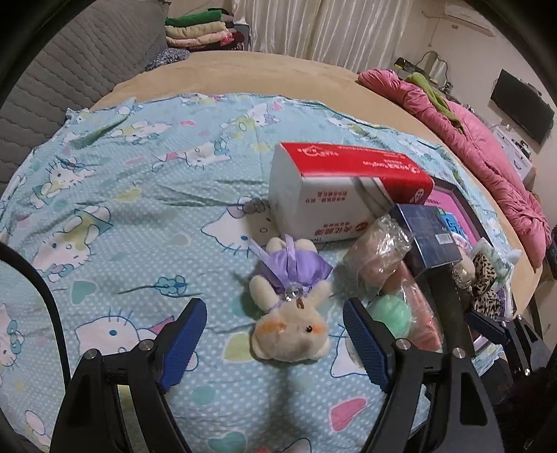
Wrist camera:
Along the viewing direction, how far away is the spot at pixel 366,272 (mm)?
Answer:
171 millimeters
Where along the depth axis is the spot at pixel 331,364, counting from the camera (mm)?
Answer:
154 millimeters
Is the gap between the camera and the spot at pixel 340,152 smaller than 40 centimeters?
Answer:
Yes
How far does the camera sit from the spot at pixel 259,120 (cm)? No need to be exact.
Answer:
37 centimeters
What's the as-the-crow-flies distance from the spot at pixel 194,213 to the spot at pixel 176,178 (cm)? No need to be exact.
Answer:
6 centimeters
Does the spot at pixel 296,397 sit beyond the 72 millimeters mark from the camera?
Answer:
Yes
